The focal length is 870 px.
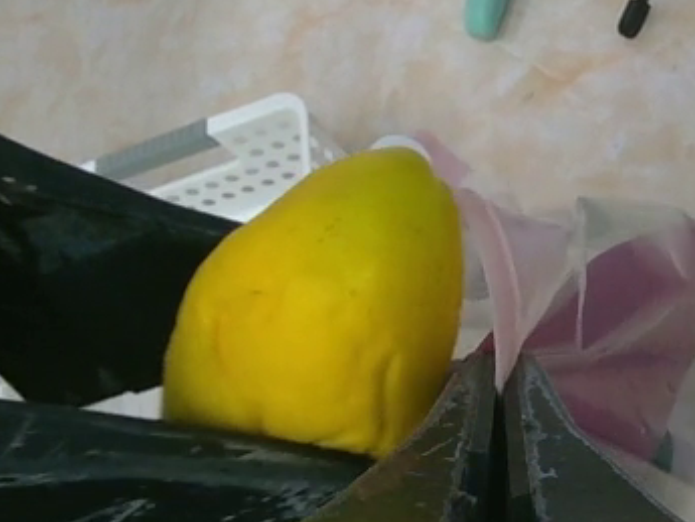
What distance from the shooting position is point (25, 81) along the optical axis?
75.0cm

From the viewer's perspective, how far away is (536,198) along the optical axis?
1.583 feet

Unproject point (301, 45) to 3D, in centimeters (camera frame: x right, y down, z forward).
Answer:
(-2.9, -14.7, 61.1)

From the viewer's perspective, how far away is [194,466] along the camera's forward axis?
5.13 inches

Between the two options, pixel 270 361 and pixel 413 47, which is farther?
pixel 413 47

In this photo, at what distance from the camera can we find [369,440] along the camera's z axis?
137 mm

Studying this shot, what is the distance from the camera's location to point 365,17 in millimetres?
589

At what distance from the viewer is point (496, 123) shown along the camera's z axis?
51.1 cm

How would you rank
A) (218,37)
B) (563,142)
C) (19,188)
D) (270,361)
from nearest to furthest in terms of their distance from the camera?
(270,361) → (19,188) → (563,142) → (218,37)

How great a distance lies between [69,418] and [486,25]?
43.3cm

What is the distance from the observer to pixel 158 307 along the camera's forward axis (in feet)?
0.594

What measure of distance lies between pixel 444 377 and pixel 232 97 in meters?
0.510

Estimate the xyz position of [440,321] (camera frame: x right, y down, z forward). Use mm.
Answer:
(15, 10, 139)

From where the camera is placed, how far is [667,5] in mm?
475

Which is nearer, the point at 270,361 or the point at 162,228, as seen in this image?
the point at 270,361

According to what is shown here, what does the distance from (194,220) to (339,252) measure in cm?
5.0

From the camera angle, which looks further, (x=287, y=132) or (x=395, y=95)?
(x=395, y=95)

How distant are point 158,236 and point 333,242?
0.050m

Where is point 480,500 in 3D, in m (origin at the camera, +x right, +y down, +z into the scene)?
(0.014, 0.024, 0.089)

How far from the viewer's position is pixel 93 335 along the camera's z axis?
18.6cm

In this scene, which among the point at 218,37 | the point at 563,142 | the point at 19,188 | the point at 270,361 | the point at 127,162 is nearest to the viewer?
the point at 270,361

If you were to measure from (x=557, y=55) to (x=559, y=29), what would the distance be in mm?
18

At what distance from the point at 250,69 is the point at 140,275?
1.549ft
